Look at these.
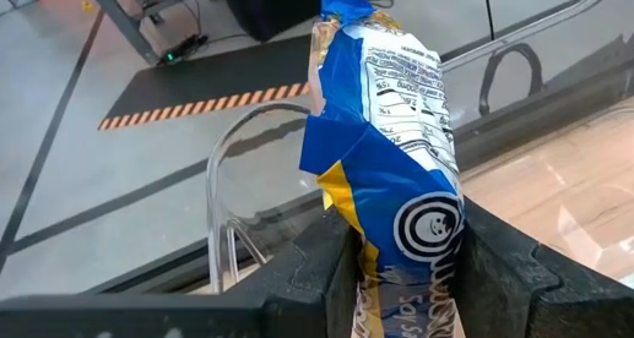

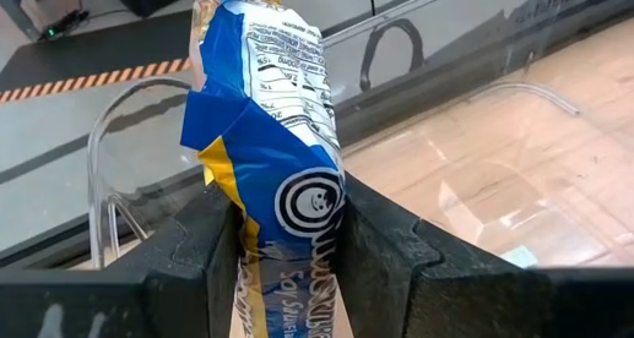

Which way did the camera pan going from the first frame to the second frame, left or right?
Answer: right
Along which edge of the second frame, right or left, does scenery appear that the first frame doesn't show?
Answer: right
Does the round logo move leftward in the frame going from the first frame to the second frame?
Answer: yes
